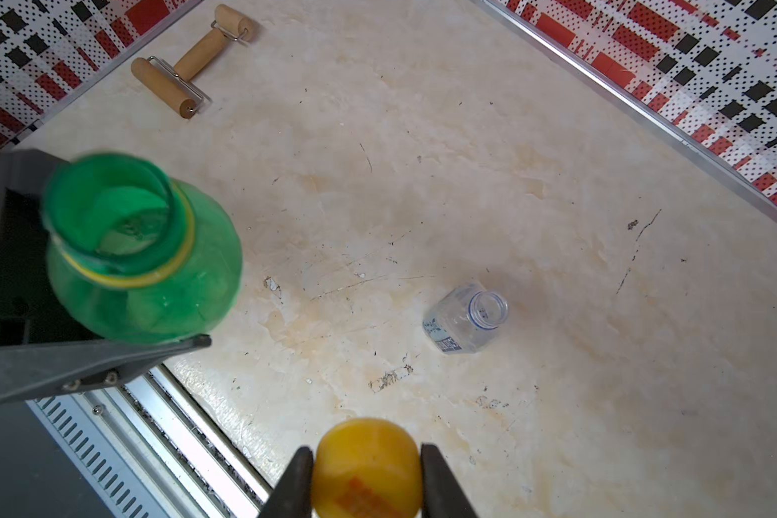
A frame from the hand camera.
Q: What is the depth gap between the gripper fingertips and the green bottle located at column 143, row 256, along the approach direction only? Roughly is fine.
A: 3 cm
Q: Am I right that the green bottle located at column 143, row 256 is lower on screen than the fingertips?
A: No
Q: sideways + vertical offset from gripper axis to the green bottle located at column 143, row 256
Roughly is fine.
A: Left: 7 cm; up: 5 cm
